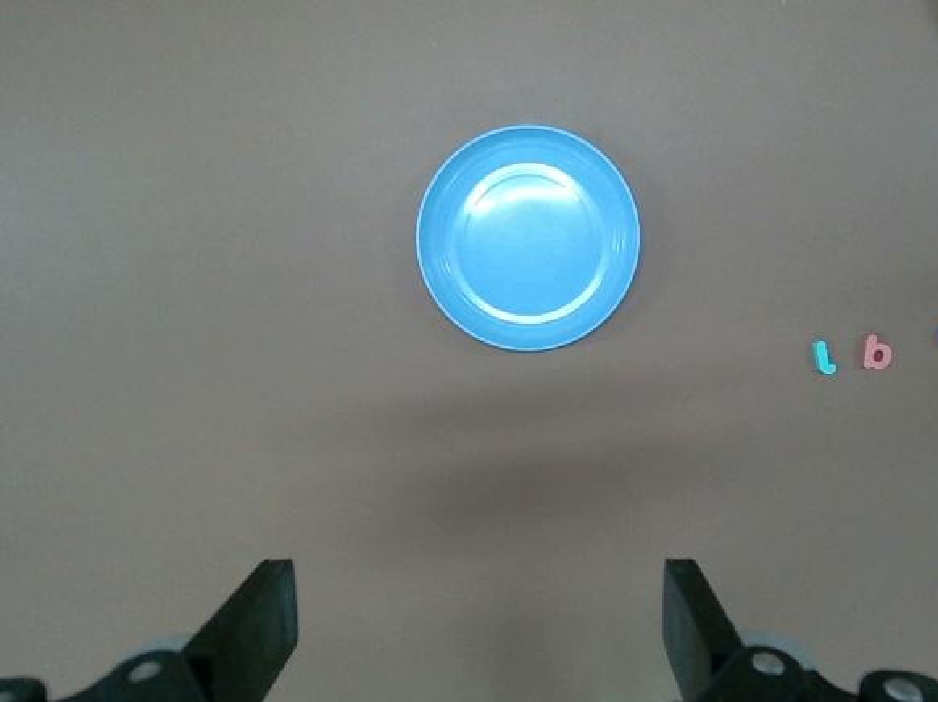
The axial distance from the jaws to the blue plate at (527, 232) is 16.3in.
To aim the arm at the blue plate, jog it 0.6in right and 4.8in up.
